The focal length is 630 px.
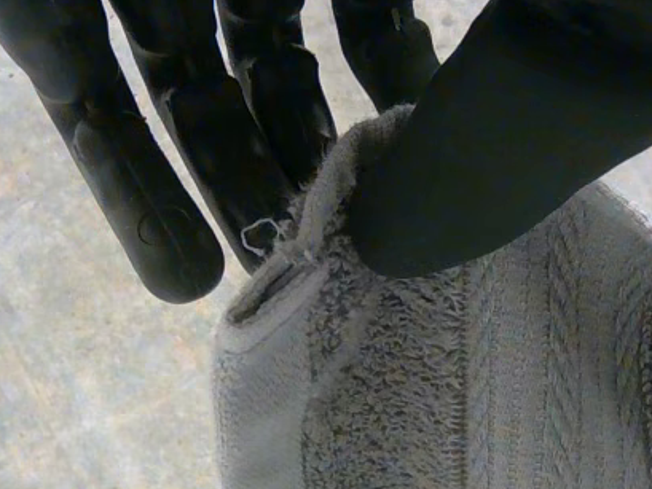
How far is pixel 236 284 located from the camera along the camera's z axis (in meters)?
0.687

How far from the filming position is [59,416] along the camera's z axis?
2.171 ft

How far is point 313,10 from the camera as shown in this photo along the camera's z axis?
0.698m

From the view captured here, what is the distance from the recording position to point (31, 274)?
2.156 feet

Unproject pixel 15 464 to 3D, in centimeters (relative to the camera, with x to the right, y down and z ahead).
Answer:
(-32.9, 23.3, 65.6)

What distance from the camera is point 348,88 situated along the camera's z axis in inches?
27.67

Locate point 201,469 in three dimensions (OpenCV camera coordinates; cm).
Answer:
(-13.7, 24.9, 68.0)

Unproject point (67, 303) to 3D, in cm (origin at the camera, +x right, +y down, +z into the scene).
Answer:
(-27.0, 6.3, 66.2)

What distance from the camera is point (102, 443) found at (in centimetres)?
66.7

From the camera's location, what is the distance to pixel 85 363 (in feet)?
2.181

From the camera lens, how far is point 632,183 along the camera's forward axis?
0.750m

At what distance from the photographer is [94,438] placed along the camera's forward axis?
666 millimetres
